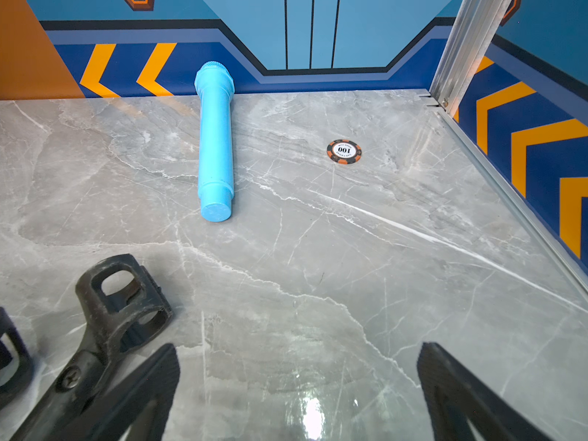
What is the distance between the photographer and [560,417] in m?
0.141

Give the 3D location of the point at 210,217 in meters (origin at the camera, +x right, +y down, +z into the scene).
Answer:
(-0.072, -0.003, 0.216)

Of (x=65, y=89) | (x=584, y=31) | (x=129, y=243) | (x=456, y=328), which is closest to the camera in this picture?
(x=456, y=328)

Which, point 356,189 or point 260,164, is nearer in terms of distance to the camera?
point 356,189

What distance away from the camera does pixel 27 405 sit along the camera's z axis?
0.484 ft

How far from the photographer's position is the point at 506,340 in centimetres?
16.5

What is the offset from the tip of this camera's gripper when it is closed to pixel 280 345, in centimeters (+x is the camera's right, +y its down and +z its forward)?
(-1.2, 2.8, 6.9)

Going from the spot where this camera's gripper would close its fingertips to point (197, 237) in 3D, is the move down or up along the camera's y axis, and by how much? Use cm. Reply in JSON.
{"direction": "up", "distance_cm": 3.6}

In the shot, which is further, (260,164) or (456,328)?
(260,164)

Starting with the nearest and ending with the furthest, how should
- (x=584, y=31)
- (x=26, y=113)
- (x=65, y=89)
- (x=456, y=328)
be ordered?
1. (x=456, y=328)
2. (x=584, y=31)
3. (x=26, y=113)
4. (x=65, y=89)

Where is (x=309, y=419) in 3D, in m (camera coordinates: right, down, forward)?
(0.009, 0.105, 0.142)

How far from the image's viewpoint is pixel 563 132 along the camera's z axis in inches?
10.21

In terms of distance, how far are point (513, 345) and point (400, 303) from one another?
74 millimetres

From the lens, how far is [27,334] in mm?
169

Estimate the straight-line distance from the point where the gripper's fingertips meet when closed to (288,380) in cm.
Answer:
7.1

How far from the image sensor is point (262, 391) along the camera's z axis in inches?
5.90

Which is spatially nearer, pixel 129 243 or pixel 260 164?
pixel 129 243

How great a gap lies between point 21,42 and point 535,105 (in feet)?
2.194

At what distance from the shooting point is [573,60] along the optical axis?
247 millimetres

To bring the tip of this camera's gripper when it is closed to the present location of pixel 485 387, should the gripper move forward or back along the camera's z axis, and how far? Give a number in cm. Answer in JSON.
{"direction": "back", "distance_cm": 2.7}

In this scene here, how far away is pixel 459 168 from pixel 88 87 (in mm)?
536

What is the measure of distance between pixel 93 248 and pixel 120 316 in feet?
0.331

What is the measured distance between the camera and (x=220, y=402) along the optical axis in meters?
0.147

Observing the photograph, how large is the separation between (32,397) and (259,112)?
12.57 inches

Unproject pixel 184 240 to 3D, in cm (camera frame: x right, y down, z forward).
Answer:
(-9.3, 1.6, 21.4)

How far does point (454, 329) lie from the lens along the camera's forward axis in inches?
6.68

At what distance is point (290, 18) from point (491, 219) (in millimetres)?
346
